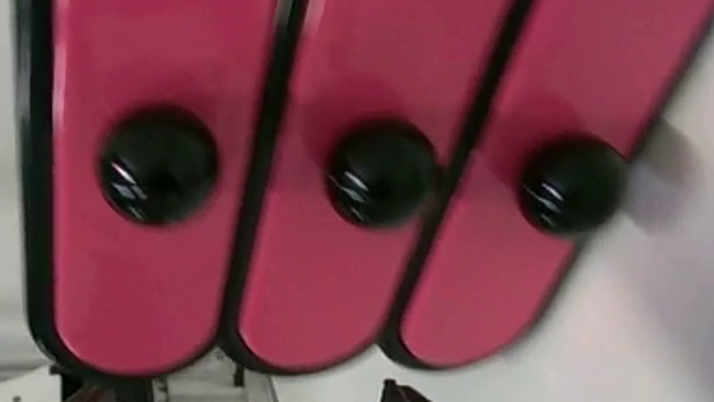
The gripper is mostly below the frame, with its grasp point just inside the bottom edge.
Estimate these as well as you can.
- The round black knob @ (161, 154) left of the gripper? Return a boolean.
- true
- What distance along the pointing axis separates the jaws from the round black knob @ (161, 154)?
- Something like 2.1 inches.
